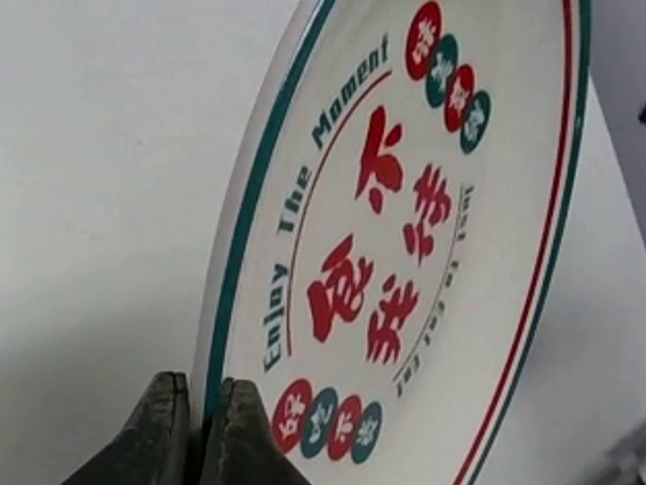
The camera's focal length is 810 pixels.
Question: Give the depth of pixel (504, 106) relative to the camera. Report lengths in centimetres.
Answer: Roughly 24.1 cm from the viewpoint.

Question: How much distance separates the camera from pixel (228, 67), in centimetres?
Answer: 53.0 cm from the camera.

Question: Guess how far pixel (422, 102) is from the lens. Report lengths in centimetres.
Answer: It's roughly 20.3 cm from the lens.

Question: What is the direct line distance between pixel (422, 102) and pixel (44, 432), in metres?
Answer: Around 0.288 m, point to point.

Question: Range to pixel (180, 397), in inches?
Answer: 5.0 in or so.

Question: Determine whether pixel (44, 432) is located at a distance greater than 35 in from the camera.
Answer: no

